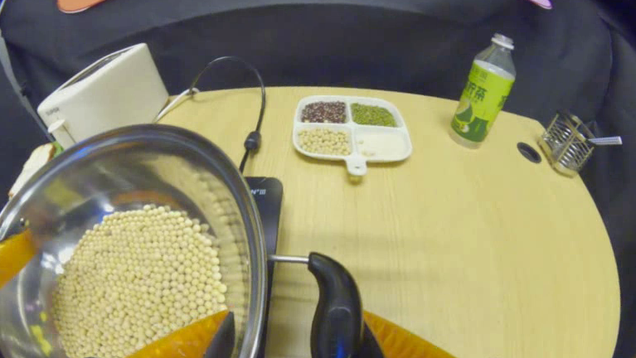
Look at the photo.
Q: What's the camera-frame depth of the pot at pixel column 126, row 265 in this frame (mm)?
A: 168 millimeters
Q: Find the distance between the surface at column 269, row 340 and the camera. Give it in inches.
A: 7.1 inches
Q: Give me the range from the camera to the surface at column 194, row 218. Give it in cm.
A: 20.0 centimeters
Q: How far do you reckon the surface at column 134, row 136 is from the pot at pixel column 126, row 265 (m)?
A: 0.126 meters
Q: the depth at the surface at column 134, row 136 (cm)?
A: 18.3 centimeters
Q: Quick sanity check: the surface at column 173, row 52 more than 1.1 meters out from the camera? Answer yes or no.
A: No
